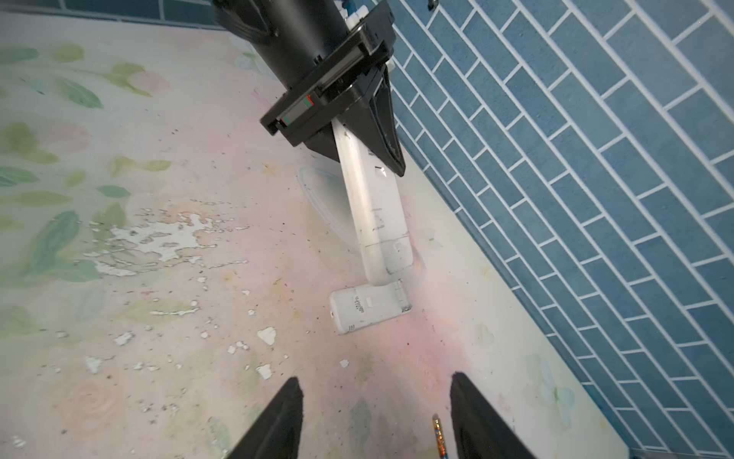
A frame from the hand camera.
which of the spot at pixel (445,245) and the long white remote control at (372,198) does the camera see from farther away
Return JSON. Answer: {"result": "spot at pixel (445,245)"}
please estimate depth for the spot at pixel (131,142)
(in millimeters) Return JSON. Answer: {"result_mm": 321}
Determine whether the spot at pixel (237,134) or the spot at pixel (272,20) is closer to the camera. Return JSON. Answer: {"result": "spot at pixel (272,20)"}
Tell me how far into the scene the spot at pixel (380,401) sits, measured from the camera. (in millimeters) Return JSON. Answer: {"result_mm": 335}
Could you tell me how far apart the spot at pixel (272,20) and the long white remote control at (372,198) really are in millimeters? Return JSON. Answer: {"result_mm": 114}
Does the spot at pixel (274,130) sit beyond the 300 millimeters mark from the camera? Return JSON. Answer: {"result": false}
